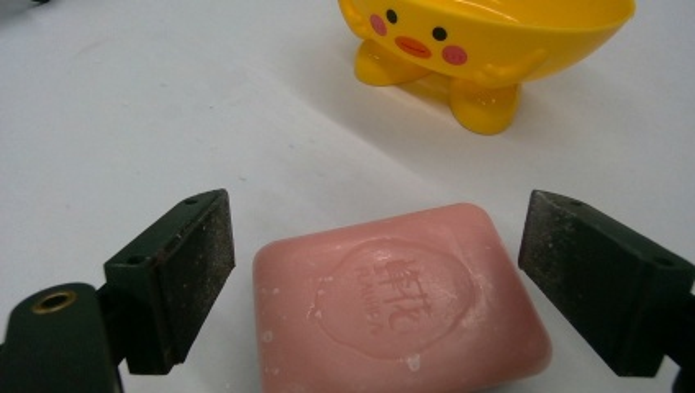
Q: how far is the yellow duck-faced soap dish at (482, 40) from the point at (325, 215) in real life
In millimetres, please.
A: 87 mm
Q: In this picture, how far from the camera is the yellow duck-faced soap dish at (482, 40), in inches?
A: 4.9 in
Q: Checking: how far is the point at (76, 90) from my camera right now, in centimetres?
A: 19.8 cm
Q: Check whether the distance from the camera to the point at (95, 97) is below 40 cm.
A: yes
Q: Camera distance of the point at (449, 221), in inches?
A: 4.3 in
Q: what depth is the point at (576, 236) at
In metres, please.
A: 0.077 m
